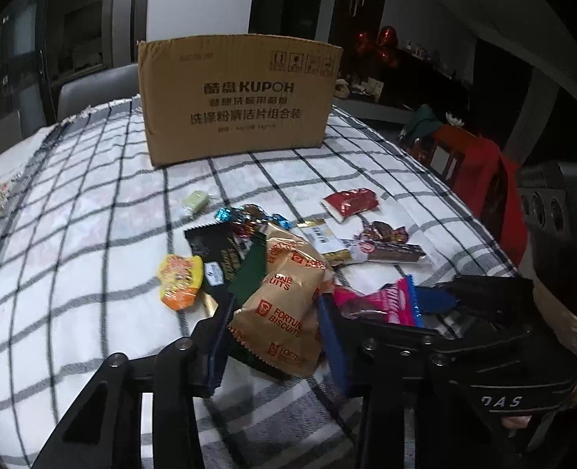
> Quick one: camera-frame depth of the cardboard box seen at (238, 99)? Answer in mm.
Maybe 227 mm.
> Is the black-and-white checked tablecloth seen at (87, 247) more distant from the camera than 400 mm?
no
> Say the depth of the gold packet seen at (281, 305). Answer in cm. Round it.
Roughly 10 cm.
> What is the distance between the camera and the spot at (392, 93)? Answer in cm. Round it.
Approximately 242 cm.
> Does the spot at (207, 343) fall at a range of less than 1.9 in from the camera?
no
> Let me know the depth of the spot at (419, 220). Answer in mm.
The spot at (419, 220) sits about 251 mm away.
